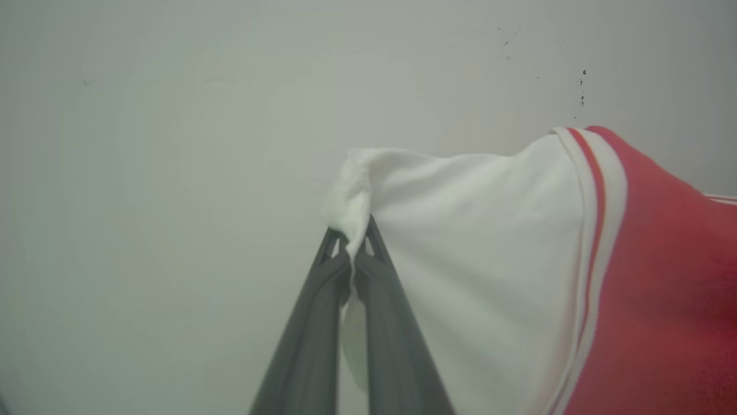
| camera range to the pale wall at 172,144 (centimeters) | 31.2 |
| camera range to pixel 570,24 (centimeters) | 29.6 |
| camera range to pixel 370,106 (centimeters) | 30.3 |
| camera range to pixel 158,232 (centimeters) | 32.8 |
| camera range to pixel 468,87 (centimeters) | 29.9 |
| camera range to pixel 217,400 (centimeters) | 35.9 |
